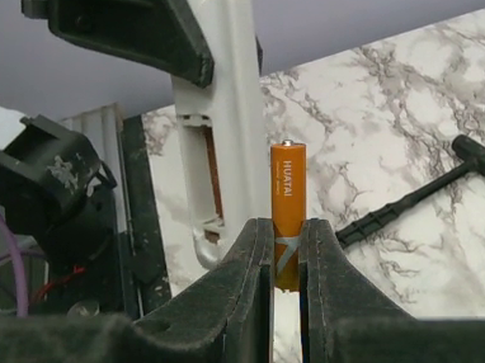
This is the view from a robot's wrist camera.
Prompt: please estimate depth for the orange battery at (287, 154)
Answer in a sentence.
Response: The depth of the orange battery at (287, 154) is 5.5 in.

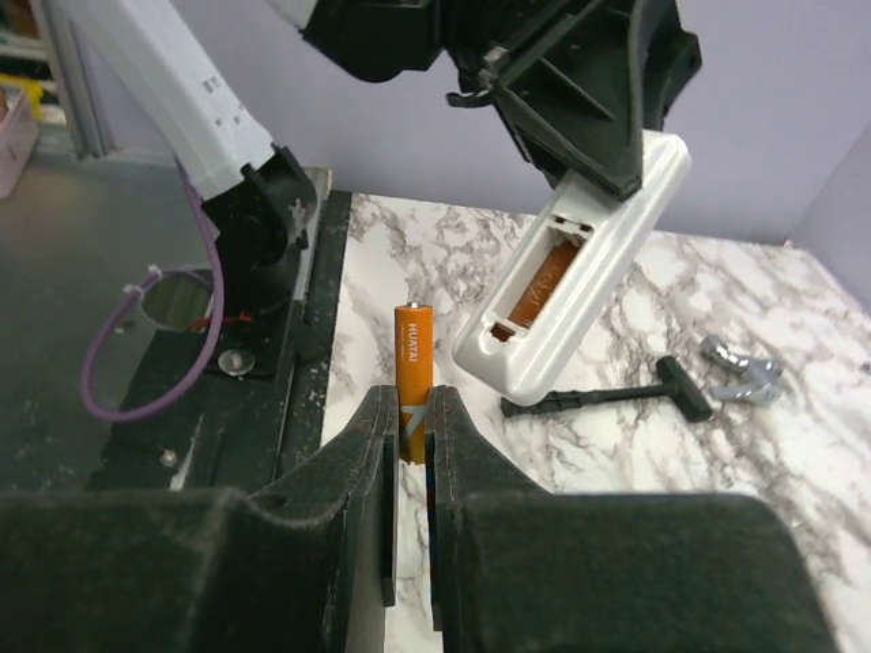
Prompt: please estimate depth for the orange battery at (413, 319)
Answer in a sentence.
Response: The depth of the orange battery at (413, 319) is 5.5 in.

